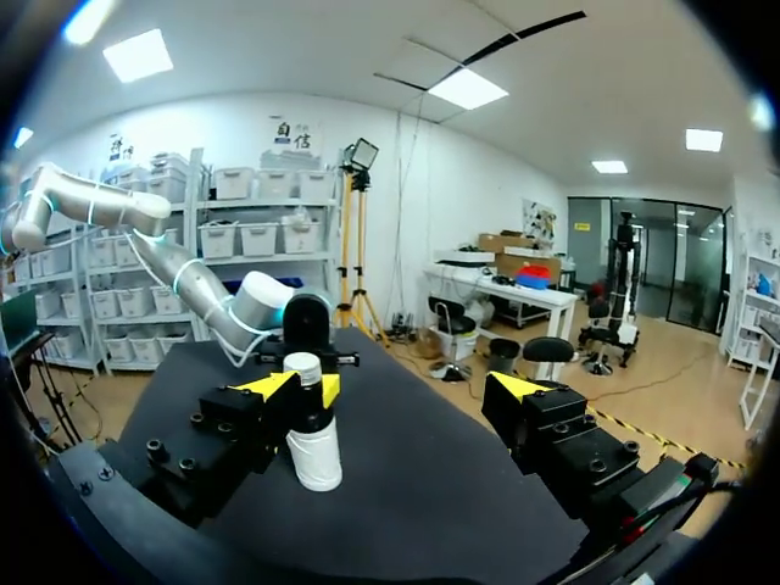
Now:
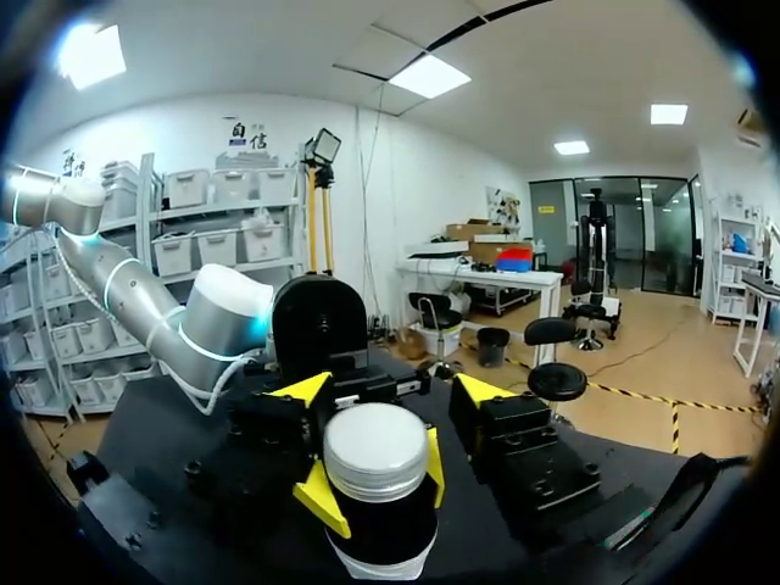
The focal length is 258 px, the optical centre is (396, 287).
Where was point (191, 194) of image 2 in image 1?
[237, 188]
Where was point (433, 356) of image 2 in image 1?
[446, 358]
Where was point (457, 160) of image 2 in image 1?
[495, 170]
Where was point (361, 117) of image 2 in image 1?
[402, 123]
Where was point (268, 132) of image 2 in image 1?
[312, 132]
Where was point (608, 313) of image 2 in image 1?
[622, 340]
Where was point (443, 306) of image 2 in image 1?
[457, 313]
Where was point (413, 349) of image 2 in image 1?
[429, 349]
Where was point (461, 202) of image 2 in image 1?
[497, 212]
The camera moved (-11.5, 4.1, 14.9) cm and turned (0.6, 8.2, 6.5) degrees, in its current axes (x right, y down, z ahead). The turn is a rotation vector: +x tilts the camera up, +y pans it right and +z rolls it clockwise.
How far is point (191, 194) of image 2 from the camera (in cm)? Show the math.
Same point in image 1: (237, 188)
Lens distortion: too large to triangulate
Depth by eye ~ 115.0 cm
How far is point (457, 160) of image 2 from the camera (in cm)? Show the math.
Same point in image 1: (495, 170)
Lens distortion: too large to triangulate
Depth by eye ~ 344.3 cm
